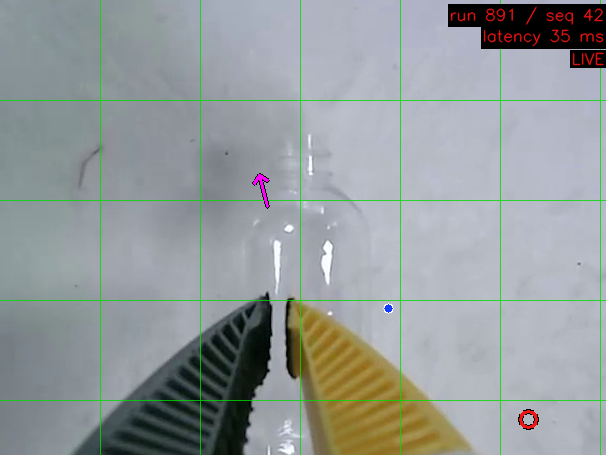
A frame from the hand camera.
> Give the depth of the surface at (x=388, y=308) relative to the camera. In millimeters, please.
Maybe 179 mm.
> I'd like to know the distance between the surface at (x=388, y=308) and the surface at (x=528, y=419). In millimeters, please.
About 67 mm apart.
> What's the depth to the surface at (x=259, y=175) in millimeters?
179 mm.
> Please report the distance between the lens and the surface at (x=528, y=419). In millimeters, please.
It's roughly 180 mm from the lens.
